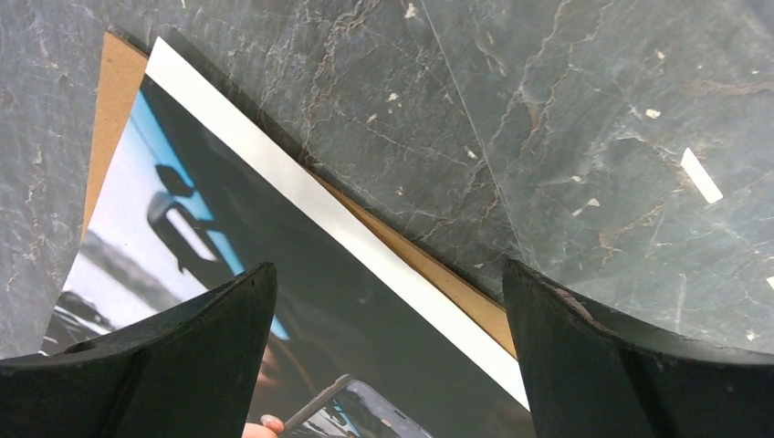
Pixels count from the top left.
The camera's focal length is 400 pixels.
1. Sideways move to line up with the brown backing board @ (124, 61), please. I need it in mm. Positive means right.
-101
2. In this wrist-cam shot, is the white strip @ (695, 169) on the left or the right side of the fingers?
right
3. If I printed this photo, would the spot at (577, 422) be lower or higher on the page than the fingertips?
lower
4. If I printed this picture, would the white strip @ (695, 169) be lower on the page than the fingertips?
no
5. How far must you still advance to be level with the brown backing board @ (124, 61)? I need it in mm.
63
